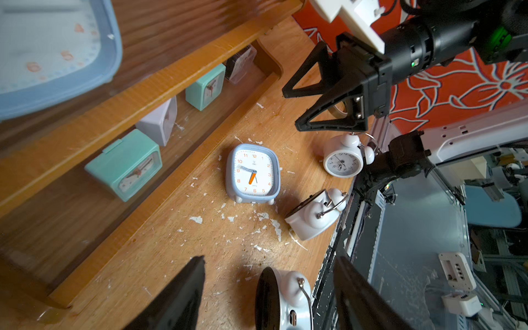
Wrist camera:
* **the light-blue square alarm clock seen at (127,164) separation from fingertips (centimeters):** 17.6
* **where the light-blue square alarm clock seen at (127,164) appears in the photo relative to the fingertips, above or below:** above
